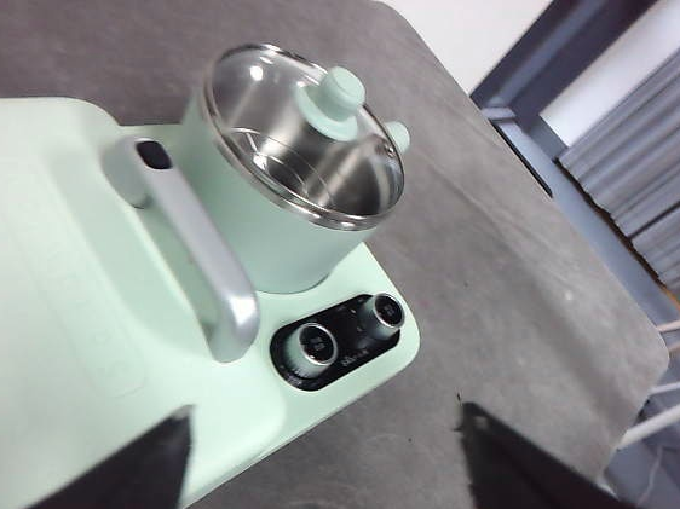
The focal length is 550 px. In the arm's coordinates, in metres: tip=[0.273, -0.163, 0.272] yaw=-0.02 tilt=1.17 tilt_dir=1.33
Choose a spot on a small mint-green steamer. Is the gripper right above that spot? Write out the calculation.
Small mint-green steamer: at (298, 210)
Going straight down, the gripper lands: below the picture
Gap right in the picture ≈ 0.029 m
Gap up in the picture ≈ 0.200 m
Picture right, in the arm's axes = (cos(yaw), sin(yaw)) = (cos(-0.02), sin(-0.02)) = (1.000, -0.020)
Picture up, in the arm's axes = (-sin(yaw), cos(yaw)) = (0.020, 1.000)
Move = gap right * picture right + gap up * picture up = 0.029 * (1.000, -0.020) + 0.200 * (0.020, 1.000) = (0.033, 0.199) m
Goal = tip + move = (0.273, -0.163) + (0.033, 0.199) = (0.306, 0.036) m
Length of the move = sqrt(0.033^2 + 0.199^2) = 0.202 m
Lined up (within 0.02 m)? 0.202 >= 0.02, so no
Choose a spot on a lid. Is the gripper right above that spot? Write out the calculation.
Lid: at (292, 121)
Going straight down, the gripper lands: below the picture
Gap right in the picture ≈ 0.014 m
Gap up in the picture ≈ 0.263 m
Picture right, in the arm's axes = (cos(yaw), sin(yaw)) = (cos(-0.02), sin(-0.02)) = (1.000, -0.020)
Picture up, in the arm's axes = (-sin(yaw), cos(yaw)) = (0.020, 1.000)
Move = gap right * picture right + gap up * picture up = 0.014 * (1.000, -0.020) + 0.263 * (0.020, 1.000) = (0.019, 0.263) m
Goal = tip + move = (0.273, -0.163) + (0.019, 0.263) = (0.292, 0.100) m
Length of the move = sqrt(0.019^2 + 0.263^2) = 0.264 m
Lined up (within 0.02 m)? 0.264 >= 0.02, so no
